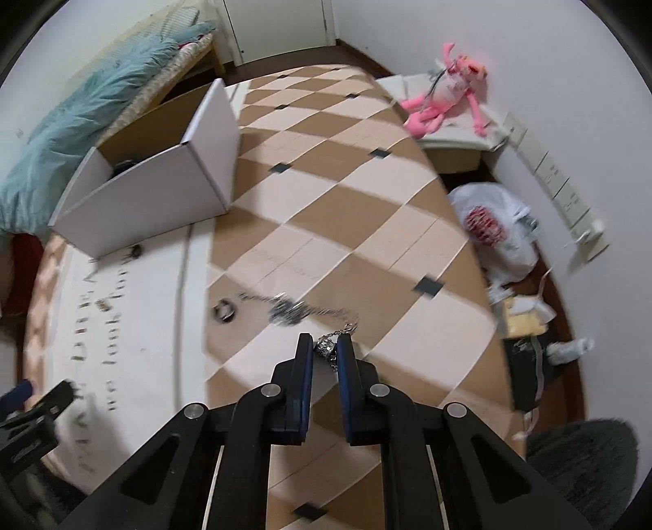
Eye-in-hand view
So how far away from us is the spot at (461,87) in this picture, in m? approx. 0.50 metres
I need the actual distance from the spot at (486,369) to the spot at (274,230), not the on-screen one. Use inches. approx. 6 inches
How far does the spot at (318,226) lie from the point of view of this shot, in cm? approx. 16 centimetres
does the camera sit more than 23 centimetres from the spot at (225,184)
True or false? false
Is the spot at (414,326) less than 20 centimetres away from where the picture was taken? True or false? true
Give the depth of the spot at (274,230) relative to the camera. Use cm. approx. 16 centimetres
